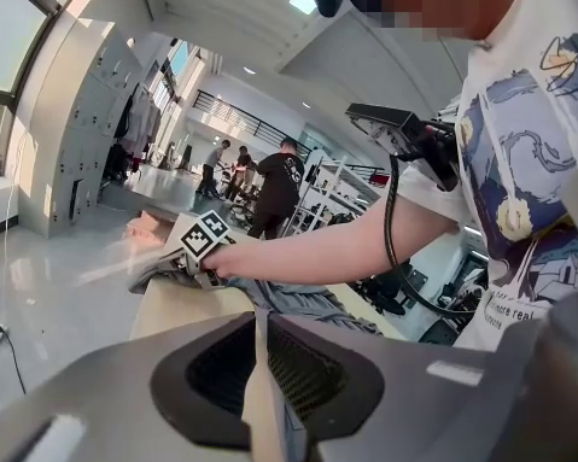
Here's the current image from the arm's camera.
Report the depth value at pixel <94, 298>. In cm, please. 74.6 cm
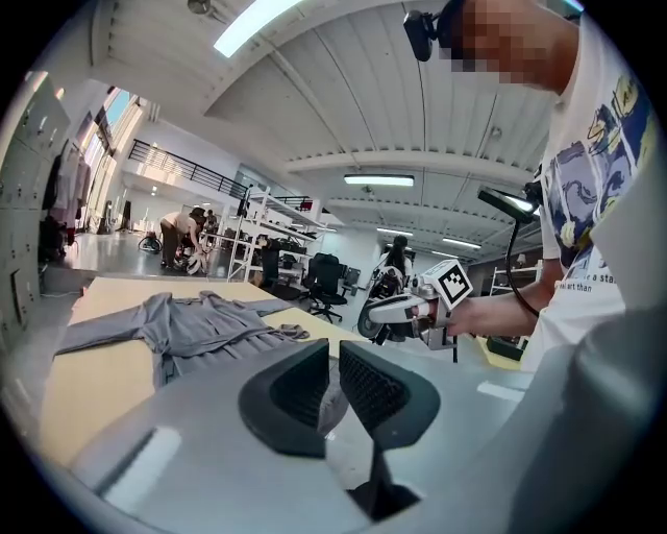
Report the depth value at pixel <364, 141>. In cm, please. 193.5 cm
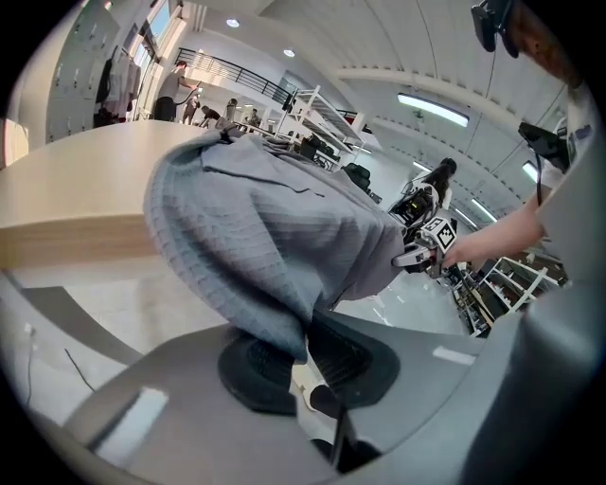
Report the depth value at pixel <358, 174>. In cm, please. 245.1 cm
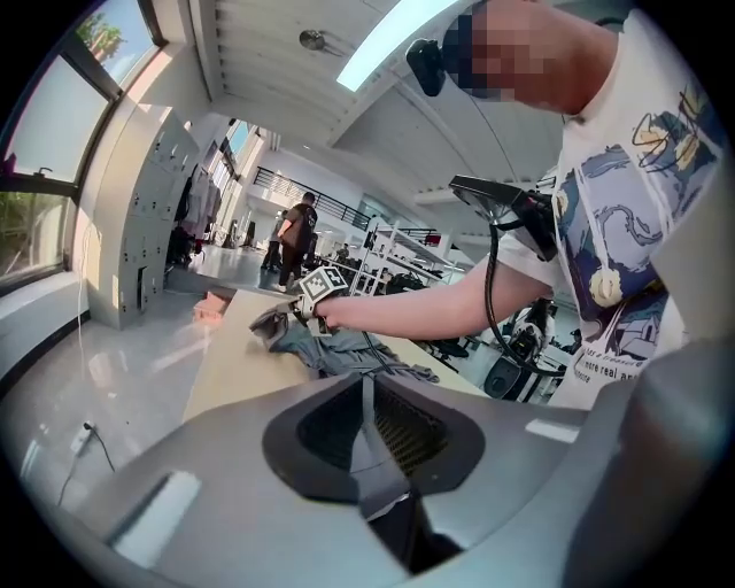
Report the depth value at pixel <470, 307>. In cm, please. 24.4 cm
